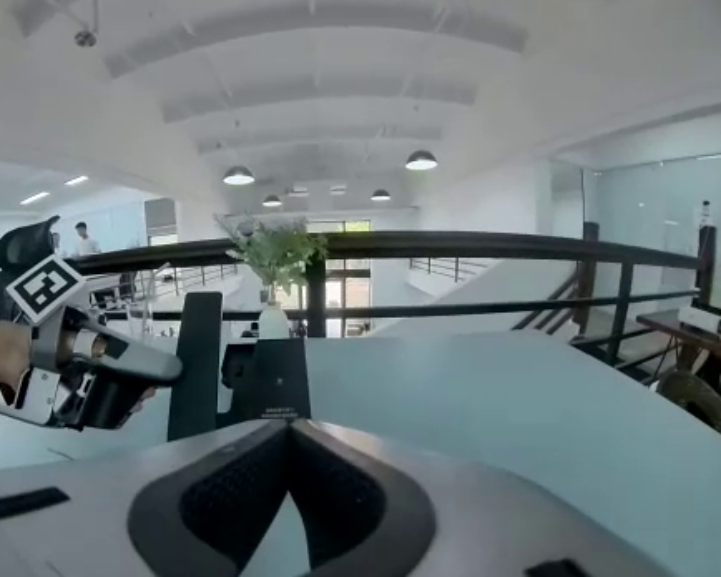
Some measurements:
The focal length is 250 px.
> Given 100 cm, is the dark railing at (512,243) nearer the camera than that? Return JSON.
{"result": true}
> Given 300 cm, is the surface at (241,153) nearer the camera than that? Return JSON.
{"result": false}
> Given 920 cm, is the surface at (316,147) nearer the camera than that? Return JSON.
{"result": true}
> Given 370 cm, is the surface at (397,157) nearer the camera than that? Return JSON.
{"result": false}
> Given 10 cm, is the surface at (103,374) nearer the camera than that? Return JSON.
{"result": false}
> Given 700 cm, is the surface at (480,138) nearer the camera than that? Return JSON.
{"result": true}
